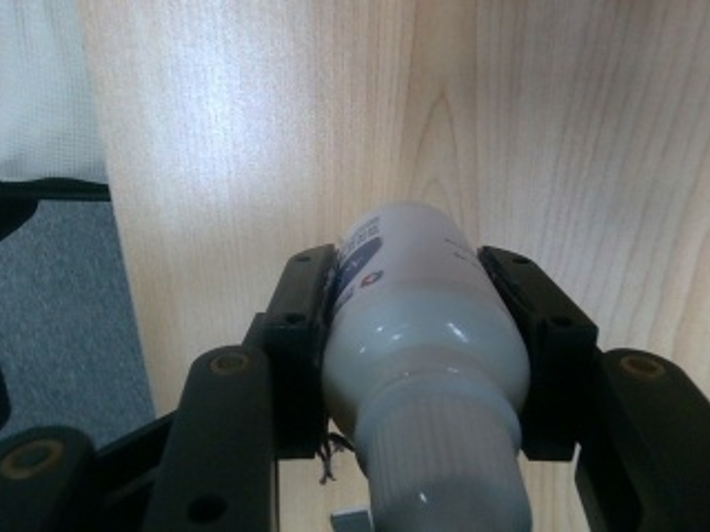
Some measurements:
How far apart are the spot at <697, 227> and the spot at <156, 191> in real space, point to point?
21.5cm

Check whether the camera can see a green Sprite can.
no

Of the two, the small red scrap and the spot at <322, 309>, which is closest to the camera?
I don't see a small red scrap.

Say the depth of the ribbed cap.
5.6cm

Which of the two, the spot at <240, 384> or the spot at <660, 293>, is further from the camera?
the spot at <660, 293>

